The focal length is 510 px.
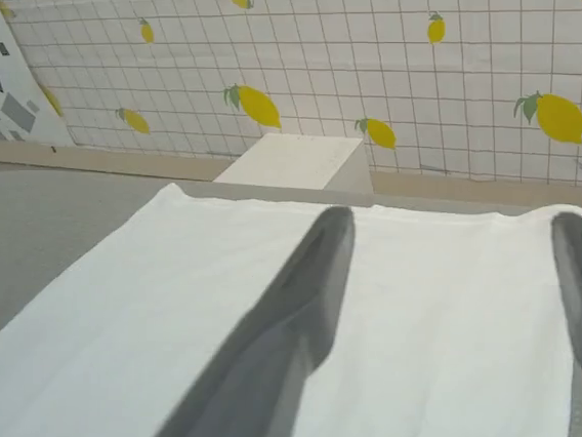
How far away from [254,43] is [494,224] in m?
0.727

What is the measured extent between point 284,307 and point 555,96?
2.578ft

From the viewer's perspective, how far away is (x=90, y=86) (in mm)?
1254

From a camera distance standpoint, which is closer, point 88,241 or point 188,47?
point 88,241

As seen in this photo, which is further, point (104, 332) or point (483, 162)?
point (483, 162)

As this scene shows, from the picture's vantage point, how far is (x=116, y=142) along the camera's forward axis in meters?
1.336

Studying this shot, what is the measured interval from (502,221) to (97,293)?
0.926ft

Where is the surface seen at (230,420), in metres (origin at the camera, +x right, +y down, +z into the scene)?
(-0.007, 0.025, 0.069)

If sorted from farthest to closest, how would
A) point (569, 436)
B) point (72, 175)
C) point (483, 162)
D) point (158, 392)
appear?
point (483, 162) → point (72, 175) → point (158, 392) → point (569, 436)

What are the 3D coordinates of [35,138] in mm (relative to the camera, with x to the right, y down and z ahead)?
(-628, -207, 1473)

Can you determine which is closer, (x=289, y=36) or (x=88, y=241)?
(x=88, y=241)

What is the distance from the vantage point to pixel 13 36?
1.263 m

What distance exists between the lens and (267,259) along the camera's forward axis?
372 mm

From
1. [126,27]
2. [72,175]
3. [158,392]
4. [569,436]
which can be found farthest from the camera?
[126,27]

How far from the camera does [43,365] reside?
0.344 metres

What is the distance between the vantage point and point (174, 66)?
1094mm

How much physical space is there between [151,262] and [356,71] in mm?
595

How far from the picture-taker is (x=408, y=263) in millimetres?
331

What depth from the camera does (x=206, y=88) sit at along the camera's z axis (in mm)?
1087

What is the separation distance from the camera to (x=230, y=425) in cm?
6.8

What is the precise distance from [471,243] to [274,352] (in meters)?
0.284

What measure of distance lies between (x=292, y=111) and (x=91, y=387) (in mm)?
765

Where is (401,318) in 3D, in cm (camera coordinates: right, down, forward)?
(6.4, 5.9, 29.4)
